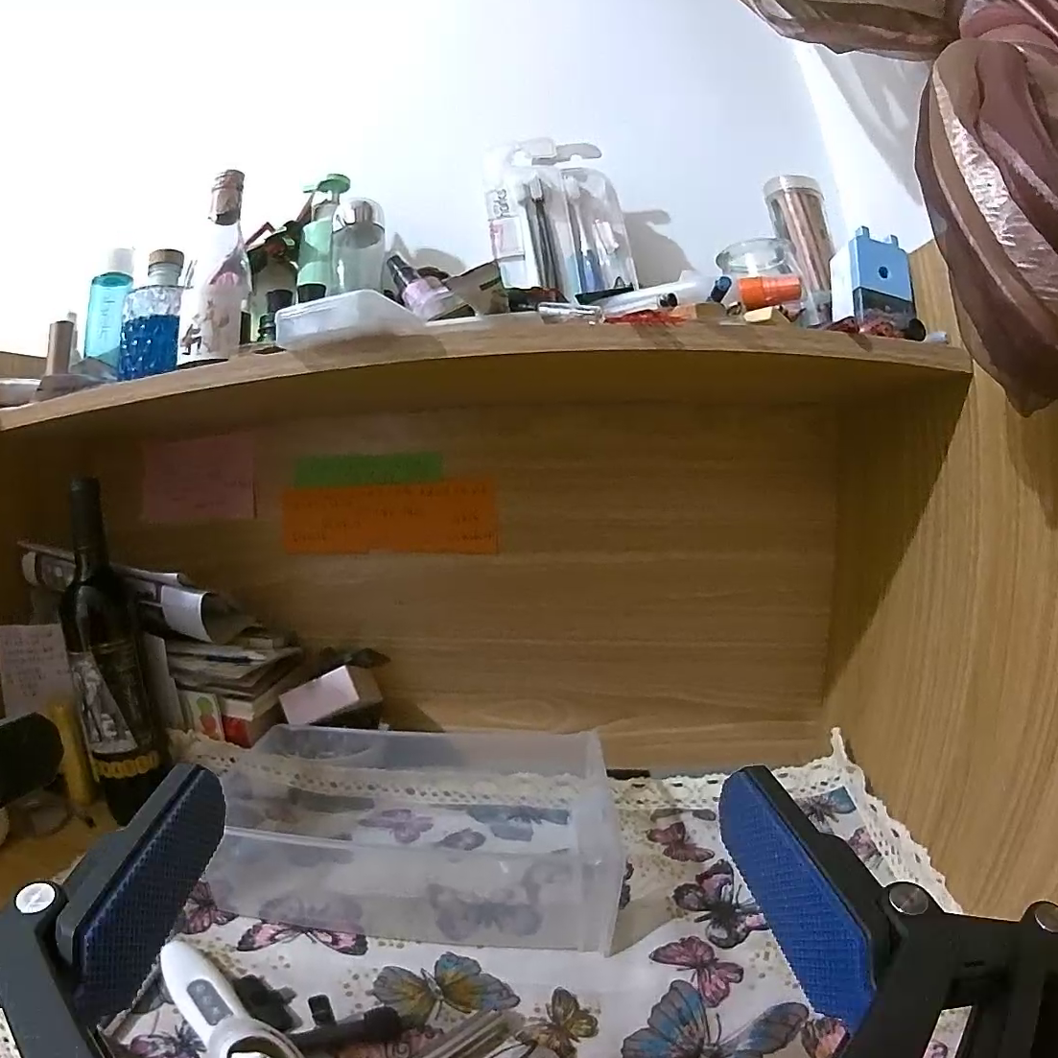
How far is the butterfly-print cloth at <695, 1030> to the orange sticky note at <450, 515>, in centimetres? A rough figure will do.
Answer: 44 centimetres
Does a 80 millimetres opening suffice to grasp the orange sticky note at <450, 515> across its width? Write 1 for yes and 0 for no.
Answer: 1
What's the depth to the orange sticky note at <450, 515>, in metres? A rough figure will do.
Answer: 0.53 metres
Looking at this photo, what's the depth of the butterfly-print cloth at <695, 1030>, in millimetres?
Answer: 230 millimetres
